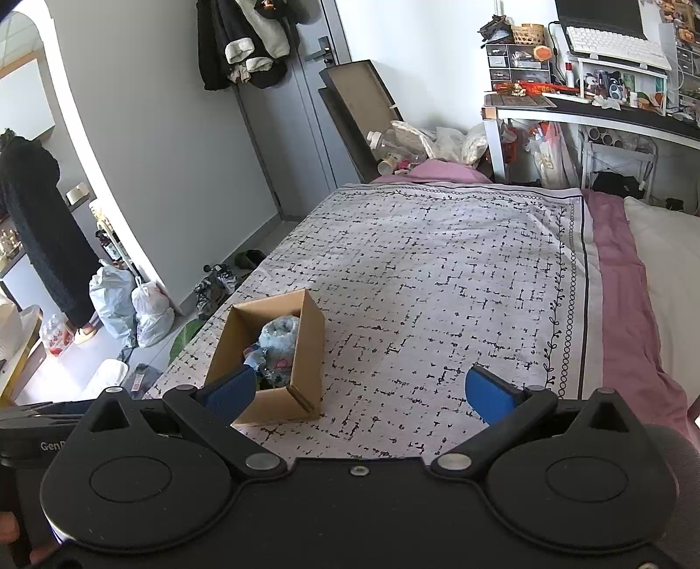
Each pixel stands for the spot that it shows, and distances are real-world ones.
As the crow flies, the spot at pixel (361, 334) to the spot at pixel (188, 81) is 64.7 inches.
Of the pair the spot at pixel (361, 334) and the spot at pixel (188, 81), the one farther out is the spot at pixel (188, 81).
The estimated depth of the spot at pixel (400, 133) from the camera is 42.3 inches.
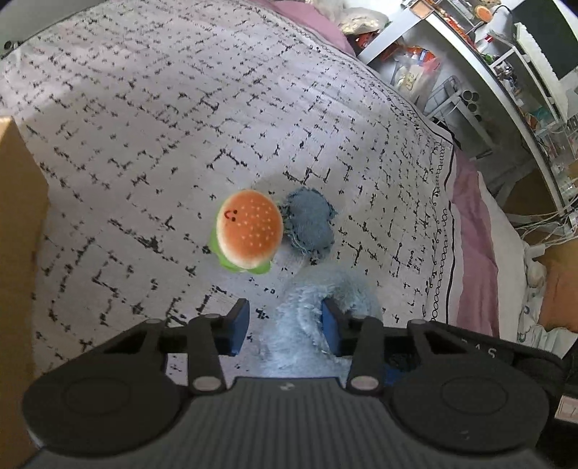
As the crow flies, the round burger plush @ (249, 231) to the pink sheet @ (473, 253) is 16.2 inches.
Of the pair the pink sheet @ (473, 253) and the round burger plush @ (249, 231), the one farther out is the pink sheet.
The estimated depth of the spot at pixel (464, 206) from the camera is 17.7 inches.
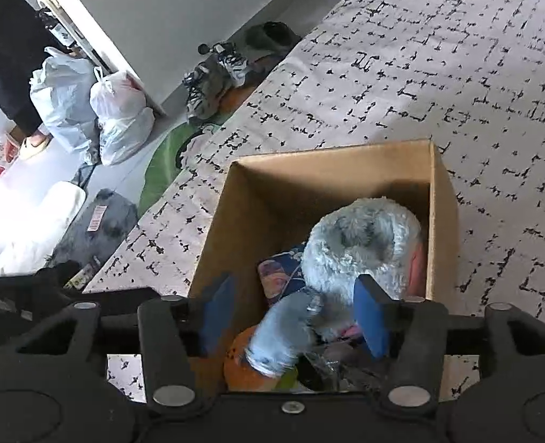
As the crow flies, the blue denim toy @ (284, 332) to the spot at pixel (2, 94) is 70.0 inches.
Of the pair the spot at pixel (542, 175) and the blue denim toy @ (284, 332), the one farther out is the spot at pixel (542, 175).
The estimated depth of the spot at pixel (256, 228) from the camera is 12.9 inches.
